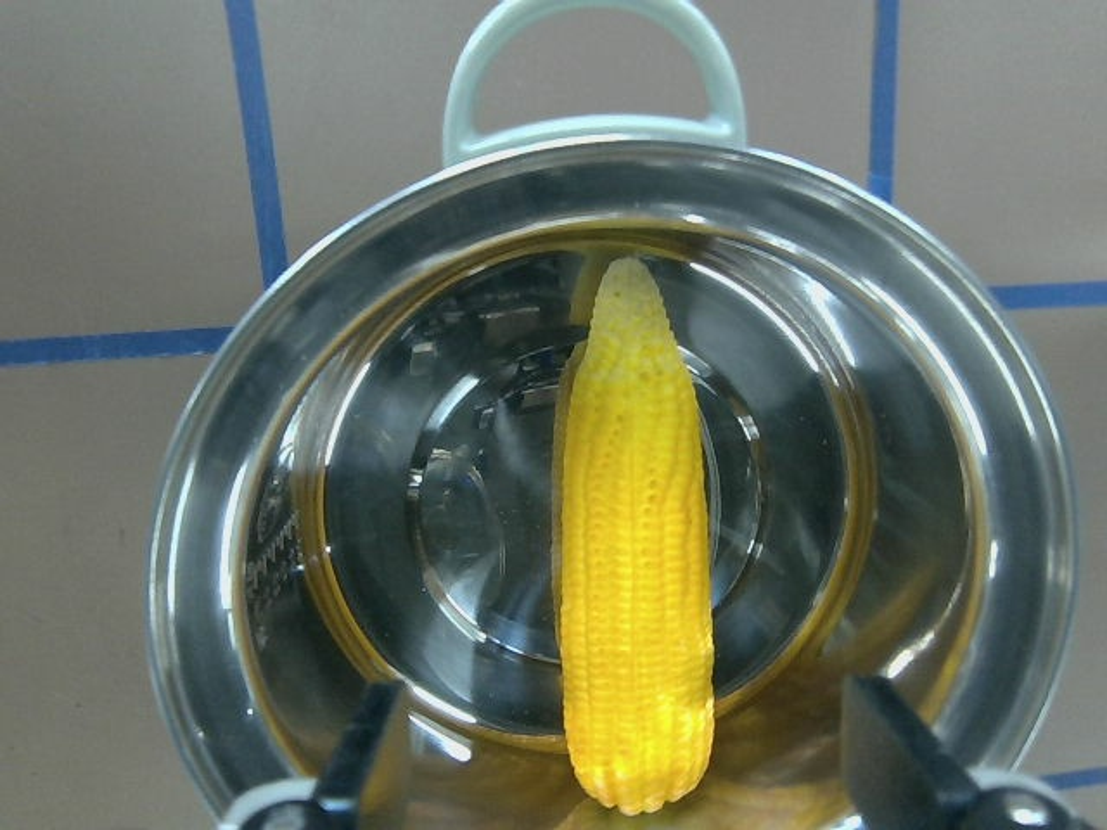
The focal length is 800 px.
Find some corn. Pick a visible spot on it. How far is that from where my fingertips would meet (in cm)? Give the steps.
Where the fingertips would meet: at (620, 705), depth ≈ 16.0 cm
Corn: at (632, 574), depth ≈ 24.2 cm
Ahead = object depth - fingertip depth = 24.2 - 16.0 = 8.2 cm
Right of the fingertips ≈ 1.0 cm
Down from the fingertips ≈ -1.0 cm
Total distance = sqrt(ahead^2 + right^2 + down^2) = sqrt(8.2^2 + 1.0^2 + (-1.0)^2) = 8.3 cm
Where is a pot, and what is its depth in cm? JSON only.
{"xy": [351, 523], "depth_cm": 28.3}
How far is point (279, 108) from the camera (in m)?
0.294
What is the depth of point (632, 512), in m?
0.238
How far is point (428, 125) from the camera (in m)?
0.300
